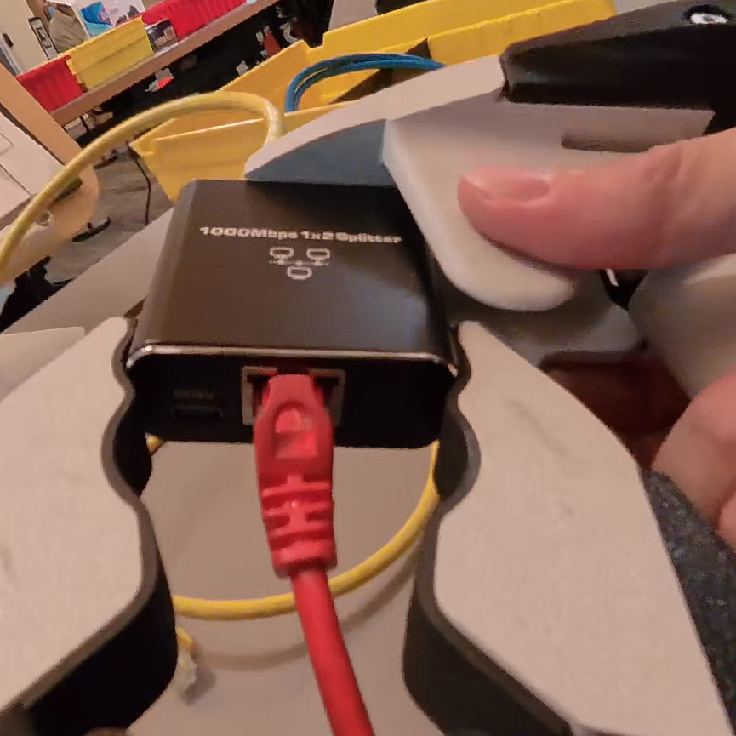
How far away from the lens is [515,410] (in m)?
0.103

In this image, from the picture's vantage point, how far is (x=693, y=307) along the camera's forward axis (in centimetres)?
14.0

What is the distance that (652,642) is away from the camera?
0.071 metres

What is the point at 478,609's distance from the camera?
0.073 meters

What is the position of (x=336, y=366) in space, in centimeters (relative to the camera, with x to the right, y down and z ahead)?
(-0.6, 0.0, 10.8)

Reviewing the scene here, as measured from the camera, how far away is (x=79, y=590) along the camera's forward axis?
69 millimetres

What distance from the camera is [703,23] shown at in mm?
134

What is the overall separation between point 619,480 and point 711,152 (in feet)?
0.181

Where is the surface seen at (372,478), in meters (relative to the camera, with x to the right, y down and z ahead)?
(0.000, 0.046, 0.282)

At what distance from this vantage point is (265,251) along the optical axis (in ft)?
0.408

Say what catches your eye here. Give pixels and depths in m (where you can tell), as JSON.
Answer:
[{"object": "red cord", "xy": [302, 523]}, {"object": "black switch", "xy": [293, 276], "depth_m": 0.120}]

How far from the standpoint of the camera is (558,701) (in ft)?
0.212
